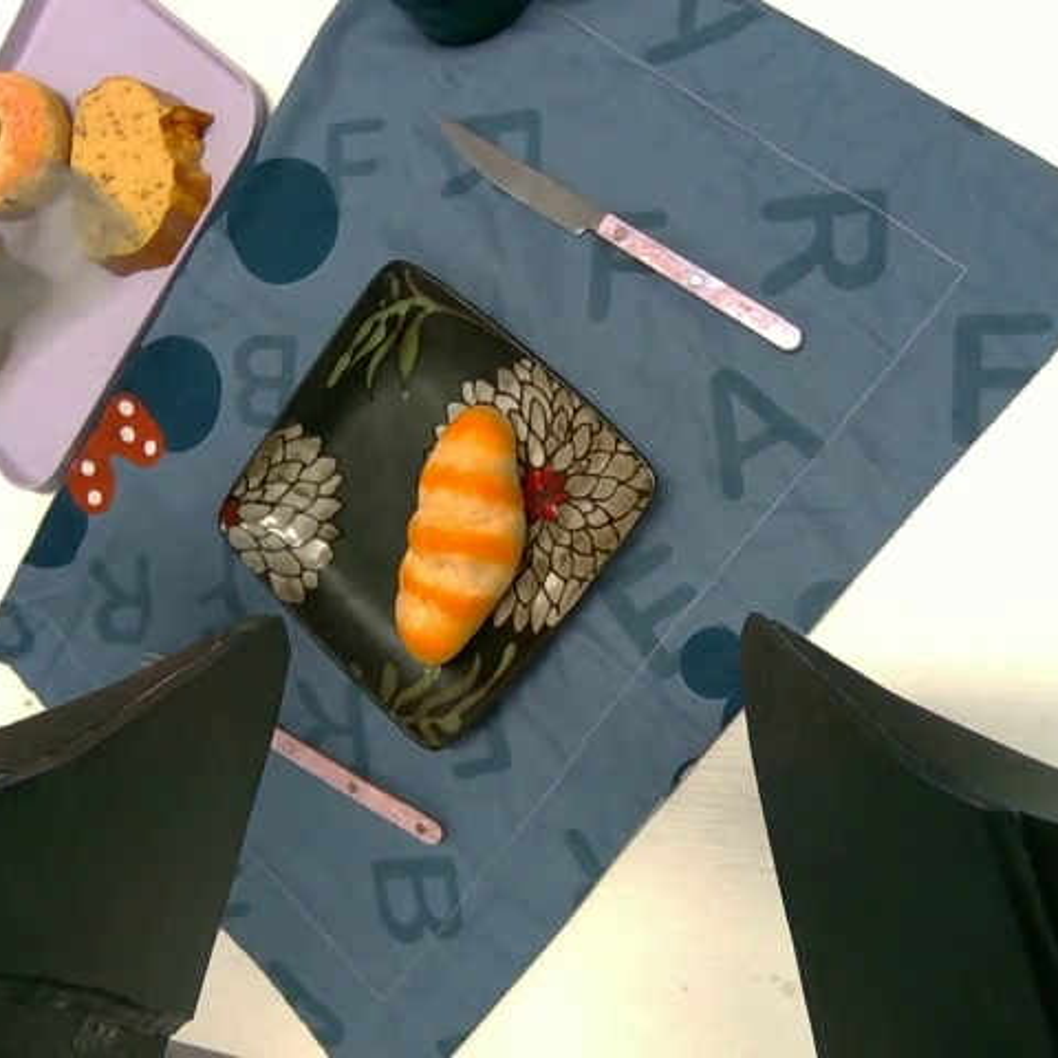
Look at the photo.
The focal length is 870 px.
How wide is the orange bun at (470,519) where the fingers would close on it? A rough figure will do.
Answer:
In reality, the orange bun at (470,519) is 55 mm wide.
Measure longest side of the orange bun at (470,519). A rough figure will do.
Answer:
The longest side of the orange bun at (470,519) is approximately 130 mm.
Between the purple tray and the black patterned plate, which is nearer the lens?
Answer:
Between the black patterned plate and the purple tray, the one that comes first in depth is the black patterned plate.
